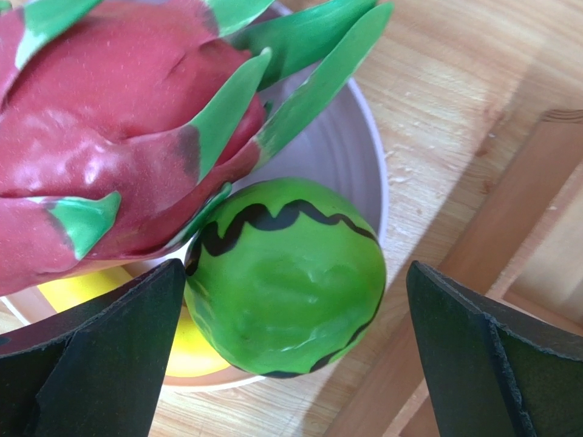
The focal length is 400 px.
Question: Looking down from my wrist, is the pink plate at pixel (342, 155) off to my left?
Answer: nope

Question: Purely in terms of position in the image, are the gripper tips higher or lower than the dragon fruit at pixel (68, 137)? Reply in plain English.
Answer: The gripper tips are lower in the image.

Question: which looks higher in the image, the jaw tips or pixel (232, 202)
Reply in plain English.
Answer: Pixel (232, 202) is higher in the image.

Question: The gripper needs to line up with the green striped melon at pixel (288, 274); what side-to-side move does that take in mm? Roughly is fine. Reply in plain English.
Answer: The side offset from the fingertips to the green striped melon at pixel (288, 274) works out to 3 millimeters left.

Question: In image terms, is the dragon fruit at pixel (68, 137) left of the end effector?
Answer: yep

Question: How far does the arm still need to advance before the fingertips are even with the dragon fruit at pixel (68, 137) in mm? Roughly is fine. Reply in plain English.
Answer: Looking down the gripper's axis, the fingertips are behind the dragon fruit at pixel (68, 137) by 5 millimeters.

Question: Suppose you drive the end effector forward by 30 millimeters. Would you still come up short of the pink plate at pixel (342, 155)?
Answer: yep

